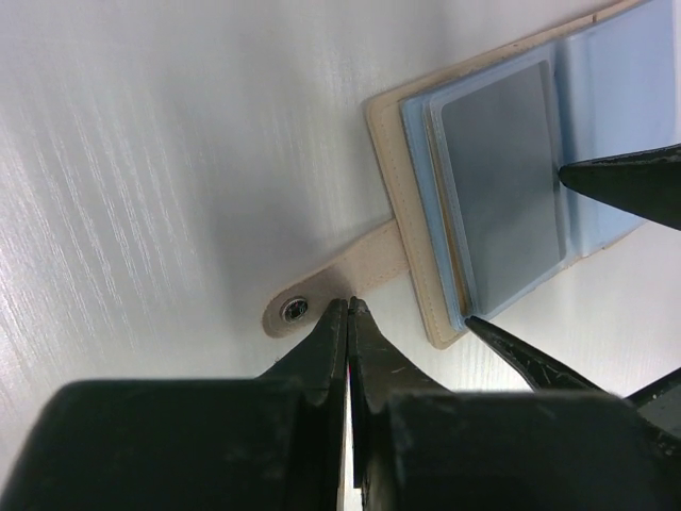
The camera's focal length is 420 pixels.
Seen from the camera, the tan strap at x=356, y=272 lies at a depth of 15.0 centimeters.
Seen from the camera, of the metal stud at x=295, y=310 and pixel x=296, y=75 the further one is the metal stud at x=295, y=310.
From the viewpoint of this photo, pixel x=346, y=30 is 12.6 centimeters away.
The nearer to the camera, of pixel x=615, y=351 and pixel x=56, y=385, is pixel x=56, y=385.
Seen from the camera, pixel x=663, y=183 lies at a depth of 13.6 centimeters.
